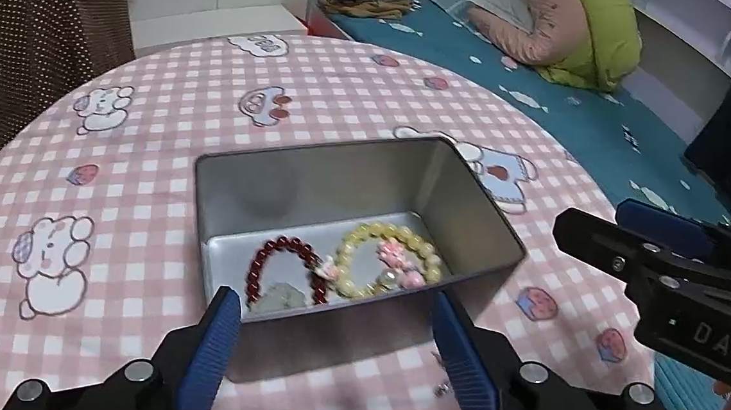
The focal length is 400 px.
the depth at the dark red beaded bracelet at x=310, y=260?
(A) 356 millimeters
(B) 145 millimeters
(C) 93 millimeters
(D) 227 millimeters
(D)
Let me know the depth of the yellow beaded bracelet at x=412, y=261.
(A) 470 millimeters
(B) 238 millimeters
(B)
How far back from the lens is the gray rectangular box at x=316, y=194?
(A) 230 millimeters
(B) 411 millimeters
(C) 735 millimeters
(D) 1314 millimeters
(A)
